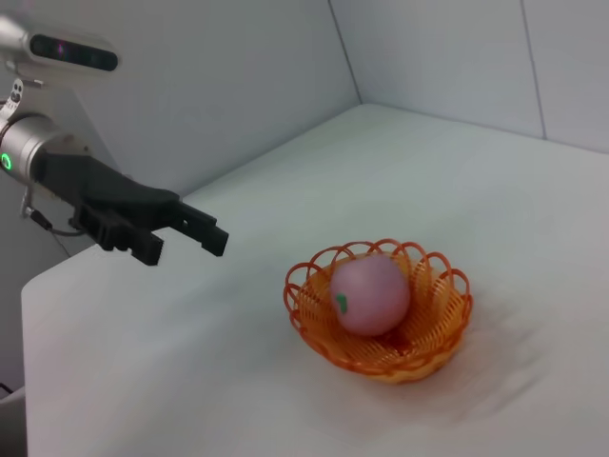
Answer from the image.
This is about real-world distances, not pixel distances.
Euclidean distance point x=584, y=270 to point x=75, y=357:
0.548 m.
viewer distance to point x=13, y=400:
1.115 m.
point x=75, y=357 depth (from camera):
0.672 m.
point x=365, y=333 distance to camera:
0.500 m.
